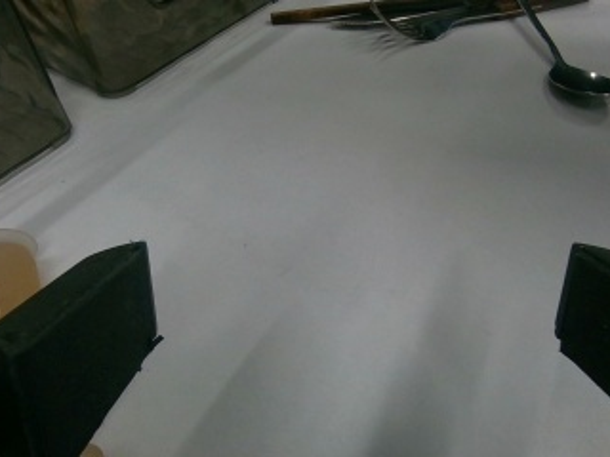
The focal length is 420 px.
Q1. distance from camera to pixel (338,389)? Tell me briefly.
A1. Roughly 12.2 centimetres from the viewpoint.

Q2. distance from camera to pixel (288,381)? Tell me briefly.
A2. Roughly 12.2 centimetres from the viewpoint.

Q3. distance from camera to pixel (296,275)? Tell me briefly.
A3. Roughly 14.5 centimetres from the viewpoint.

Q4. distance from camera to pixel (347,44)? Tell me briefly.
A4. Roughly 24.4 centimetres from the viewpoint.

